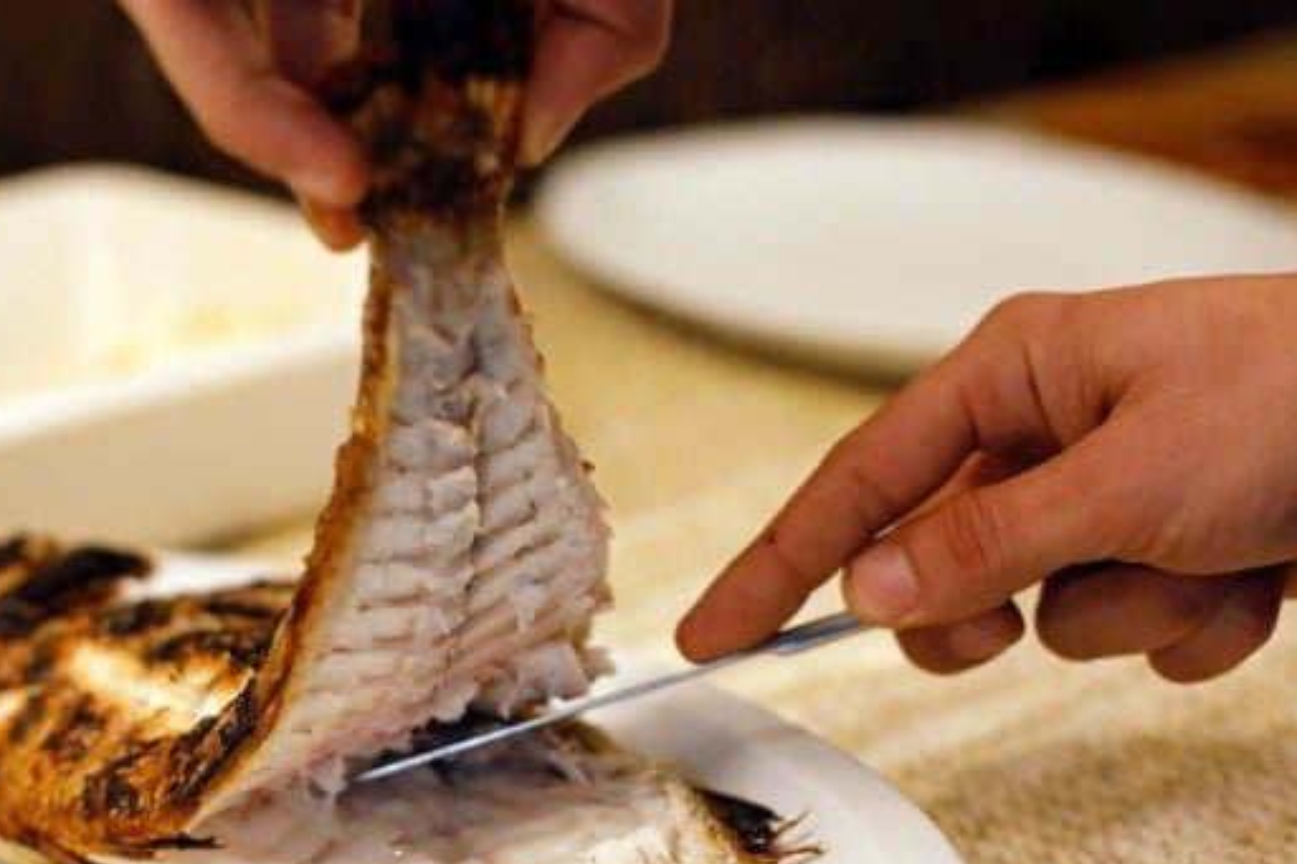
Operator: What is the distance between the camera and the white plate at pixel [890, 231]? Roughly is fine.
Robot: 122 cm
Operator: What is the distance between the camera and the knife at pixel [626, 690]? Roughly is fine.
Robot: 69 cm
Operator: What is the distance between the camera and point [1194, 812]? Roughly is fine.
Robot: 74 cm
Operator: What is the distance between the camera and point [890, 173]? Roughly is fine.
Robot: 128 cm
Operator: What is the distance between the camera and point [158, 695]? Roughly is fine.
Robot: 71 cm
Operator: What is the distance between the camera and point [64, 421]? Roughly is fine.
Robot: 86 cm
